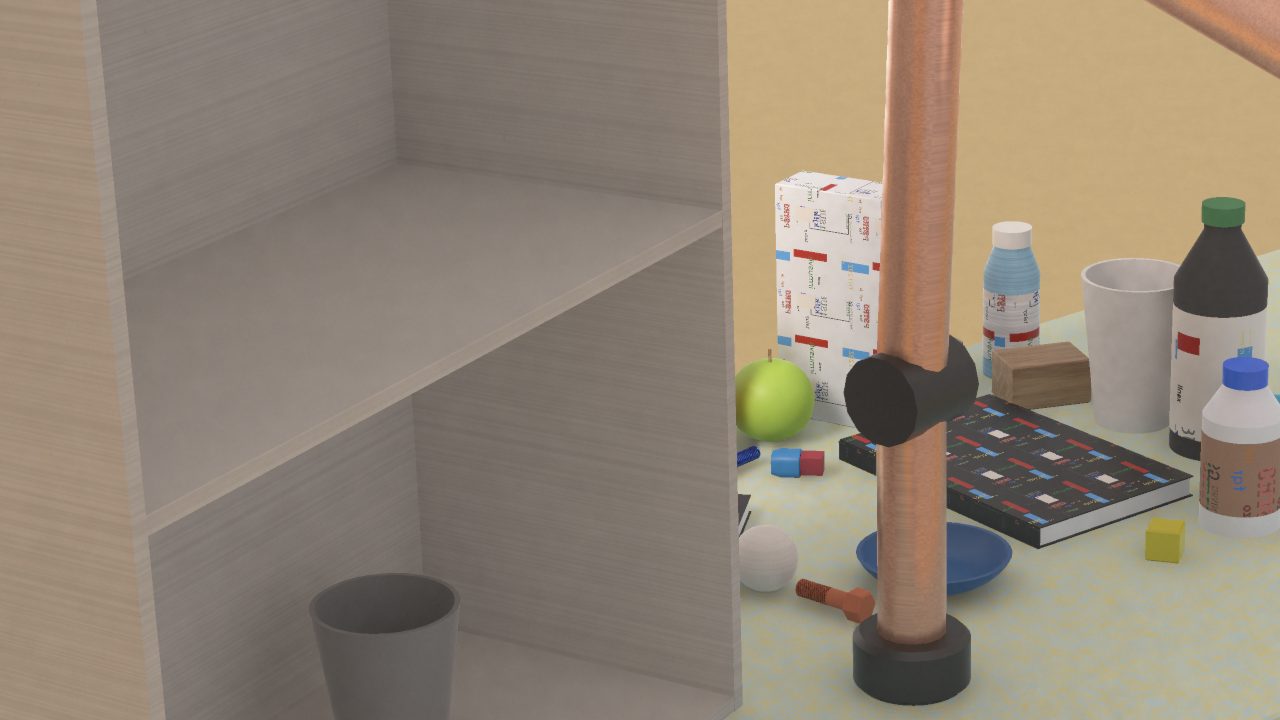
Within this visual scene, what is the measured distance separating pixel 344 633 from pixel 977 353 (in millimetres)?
831

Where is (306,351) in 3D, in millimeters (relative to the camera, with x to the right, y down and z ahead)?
(-164, -4, 1463)

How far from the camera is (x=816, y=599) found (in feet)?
6.22

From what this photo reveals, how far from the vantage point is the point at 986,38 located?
23.319 ft

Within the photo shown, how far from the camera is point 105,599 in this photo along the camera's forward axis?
4.219 ft

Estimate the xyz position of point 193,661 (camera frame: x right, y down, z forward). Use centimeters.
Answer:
(-25.2, 17.0, 168.0)

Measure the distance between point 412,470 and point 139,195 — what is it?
328 millimetres

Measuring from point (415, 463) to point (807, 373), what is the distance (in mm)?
455

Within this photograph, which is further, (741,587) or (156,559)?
(741,587)

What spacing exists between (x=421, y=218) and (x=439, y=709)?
0.912ft

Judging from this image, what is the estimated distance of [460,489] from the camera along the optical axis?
1828 mm

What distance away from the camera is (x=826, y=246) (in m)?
2.16

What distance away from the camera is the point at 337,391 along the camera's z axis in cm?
140.8

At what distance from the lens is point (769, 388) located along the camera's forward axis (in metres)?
2.15

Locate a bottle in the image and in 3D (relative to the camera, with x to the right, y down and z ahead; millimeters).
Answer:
(1241, 454), at (397, 62, 1964)

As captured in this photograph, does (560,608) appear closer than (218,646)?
No

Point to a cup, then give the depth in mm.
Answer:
[1130,342], 2138 mm

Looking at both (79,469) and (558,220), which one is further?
(558,220)

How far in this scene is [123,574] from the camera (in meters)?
1.27
